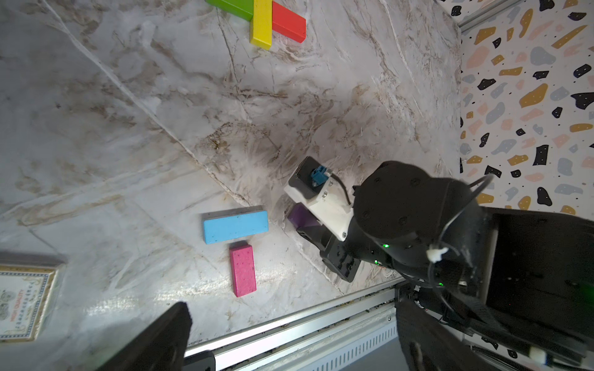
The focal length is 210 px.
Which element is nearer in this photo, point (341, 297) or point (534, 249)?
point (534, 249)

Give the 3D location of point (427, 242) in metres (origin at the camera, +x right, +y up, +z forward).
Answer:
(0.079, -0.028, 0.122)

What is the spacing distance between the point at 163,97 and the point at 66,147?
101 mm

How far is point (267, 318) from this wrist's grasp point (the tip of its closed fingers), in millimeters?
259

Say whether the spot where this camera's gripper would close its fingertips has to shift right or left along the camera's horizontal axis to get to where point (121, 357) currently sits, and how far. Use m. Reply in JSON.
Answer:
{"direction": "left", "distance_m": 0.054}

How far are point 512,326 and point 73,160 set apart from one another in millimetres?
382

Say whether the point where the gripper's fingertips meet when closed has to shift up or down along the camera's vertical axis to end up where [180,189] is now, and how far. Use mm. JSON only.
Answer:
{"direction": "up", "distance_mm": 53}

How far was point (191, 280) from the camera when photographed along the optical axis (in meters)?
0.261

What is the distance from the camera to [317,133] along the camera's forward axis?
1.203 ft

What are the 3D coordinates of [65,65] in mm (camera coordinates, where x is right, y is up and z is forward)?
(-220, 116, 201)

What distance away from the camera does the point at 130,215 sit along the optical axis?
0.228m

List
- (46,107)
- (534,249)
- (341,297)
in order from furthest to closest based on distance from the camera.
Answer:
(341,297)
(46,107)
(534,249)

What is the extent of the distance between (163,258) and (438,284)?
0.914 ft

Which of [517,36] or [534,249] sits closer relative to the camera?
[534,249]

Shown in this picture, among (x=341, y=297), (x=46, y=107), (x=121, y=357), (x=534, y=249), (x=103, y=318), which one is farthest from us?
(x=341, y=297)

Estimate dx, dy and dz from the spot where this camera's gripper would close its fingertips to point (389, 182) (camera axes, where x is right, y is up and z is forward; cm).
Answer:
(7.1, 5.7, 5.7)

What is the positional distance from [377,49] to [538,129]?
536 millimetres

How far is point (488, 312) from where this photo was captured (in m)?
0.143

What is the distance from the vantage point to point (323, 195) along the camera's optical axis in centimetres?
22.8

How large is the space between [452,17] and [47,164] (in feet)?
3.335

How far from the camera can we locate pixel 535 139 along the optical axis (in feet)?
1.931

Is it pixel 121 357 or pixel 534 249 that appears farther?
pixel 534 249

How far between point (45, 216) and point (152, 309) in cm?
13.5

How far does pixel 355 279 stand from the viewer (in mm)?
422

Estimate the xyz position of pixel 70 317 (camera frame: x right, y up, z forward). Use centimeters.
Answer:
(-21.9, -11.5, 20.4)

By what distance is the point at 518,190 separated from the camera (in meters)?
0.616

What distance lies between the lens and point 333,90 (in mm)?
386
